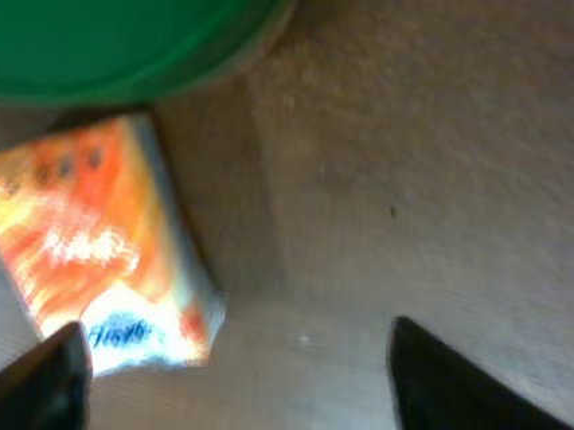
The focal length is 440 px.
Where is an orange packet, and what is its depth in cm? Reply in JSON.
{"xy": [71, 194], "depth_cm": 11.6}
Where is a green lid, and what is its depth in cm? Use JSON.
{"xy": [54, 24], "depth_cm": 13.0}
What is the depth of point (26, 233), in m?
0.122
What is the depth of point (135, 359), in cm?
13.3
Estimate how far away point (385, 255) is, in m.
0.141
